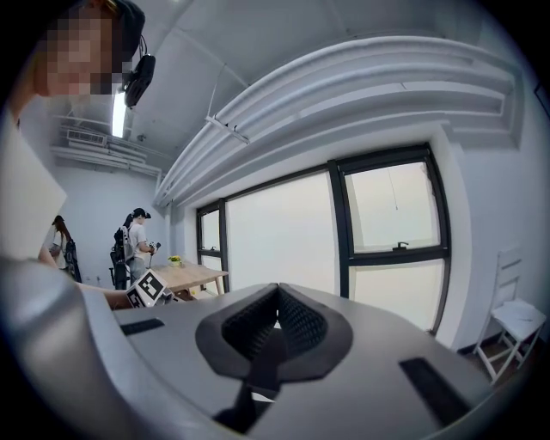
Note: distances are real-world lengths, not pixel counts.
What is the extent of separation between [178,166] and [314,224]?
1.611m

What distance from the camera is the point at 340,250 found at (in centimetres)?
98.4

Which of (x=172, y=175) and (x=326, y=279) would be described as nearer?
(x=326, y=279)

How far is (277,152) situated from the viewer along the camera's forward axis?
1.089 m

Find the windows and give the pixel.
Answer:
(283, 231)

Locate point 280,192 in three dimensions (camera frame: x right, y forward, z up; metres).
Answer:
(0.022, 1.433, 0.313)

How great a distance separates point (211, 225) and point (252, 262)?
110.8 cm

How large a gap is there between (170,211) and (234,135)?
8.207 ft

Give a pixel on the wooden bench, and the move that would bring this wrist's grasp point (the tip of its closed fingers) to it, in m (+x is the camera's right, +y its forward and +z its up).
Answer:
(186, 278), offset (-0.978, 1.034, -0.566)

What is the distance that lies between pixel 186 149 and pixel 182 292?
2627 mm

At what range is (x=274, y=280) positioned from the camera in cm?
140.2

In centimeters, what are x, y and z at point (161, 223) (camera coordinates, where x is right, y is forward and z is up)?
(-259.0, 228.3, -6.9)

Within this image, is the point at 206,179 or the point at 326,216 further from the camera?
the point at 206,179

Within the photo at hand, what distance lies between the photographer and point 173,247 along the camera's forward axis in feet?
7.795

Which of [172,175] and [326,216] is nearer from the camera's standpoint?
[326,216]

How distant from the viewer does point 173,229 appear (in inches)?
95.22

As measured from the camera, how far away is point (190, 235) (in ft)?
7.206

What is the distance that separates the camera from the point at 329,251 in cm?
111.3

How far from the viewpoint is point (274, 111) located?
2.423ft
